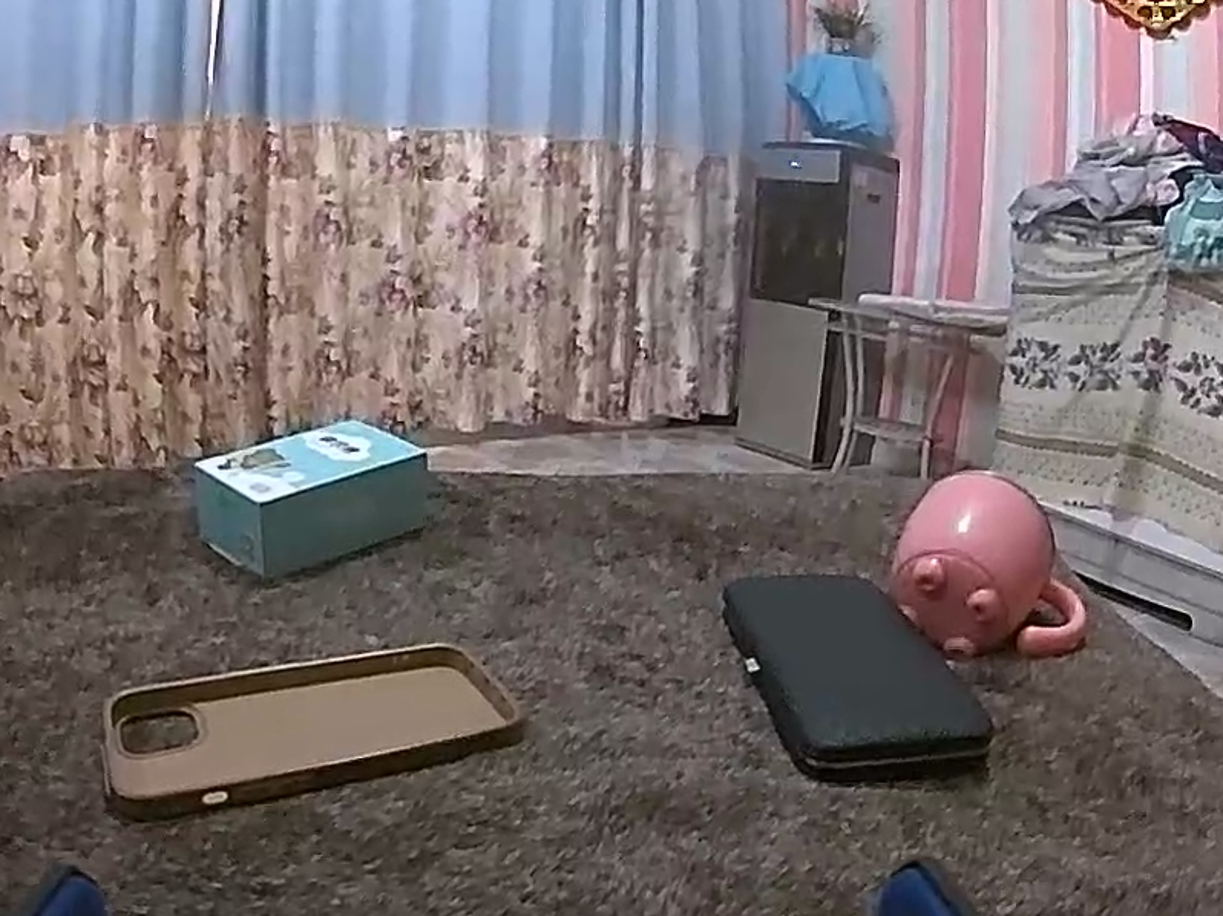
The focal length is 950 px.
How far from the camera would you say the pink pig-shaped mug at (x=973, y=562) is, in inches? 15.4
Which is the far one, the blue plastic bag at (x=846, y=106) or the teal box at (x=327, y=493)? blue plastic bag
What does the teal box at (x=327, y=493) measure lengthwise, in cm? 12.8
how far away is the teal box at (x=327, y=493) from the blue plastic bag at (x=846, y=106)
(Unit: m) 2.789
